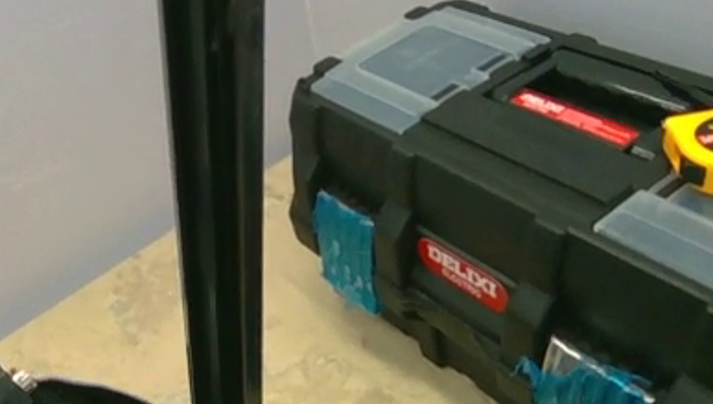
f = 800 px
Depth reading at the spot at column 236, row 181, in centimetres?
7.1 cm from the camera.
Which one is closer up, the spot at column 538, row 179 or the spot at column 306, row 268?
The closer one is the spot at column 538, row 179.
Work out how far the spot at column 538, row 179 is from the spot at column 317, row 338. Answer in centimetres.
roughly 28.3 cm
